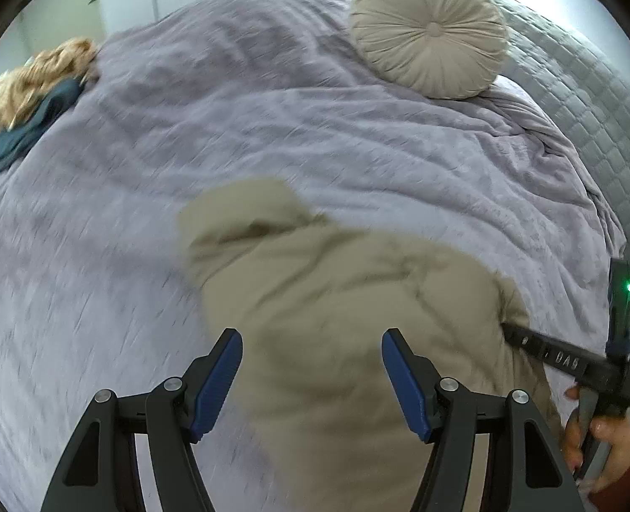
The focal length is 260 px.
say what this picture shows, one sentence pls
A wrist-style camera view of black grippers with blue pads over an olive-tan piece of fabric spread on a soft, rumpled blanket.
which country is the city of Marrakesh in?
Morocco
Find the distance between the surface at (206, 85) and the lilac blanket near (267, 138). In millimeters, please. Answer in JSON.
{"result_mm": 205}
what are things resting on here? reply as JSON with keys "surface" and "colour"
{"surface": "soft, wrinkled blanket", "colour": "greyish lilac"}
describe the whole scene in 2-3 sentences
An olive-tan cloth or garment lies on a wrinkled greyish-lilac blanket, with black, blue-padded gripper jaws in the foreground. At the right, a hand is by another black gripper device that has a green light and reaches the fabric's edge. A round pleated cushion and a quilted pale panel are at the top right, and tan and teal cloths are bunched at the top left.
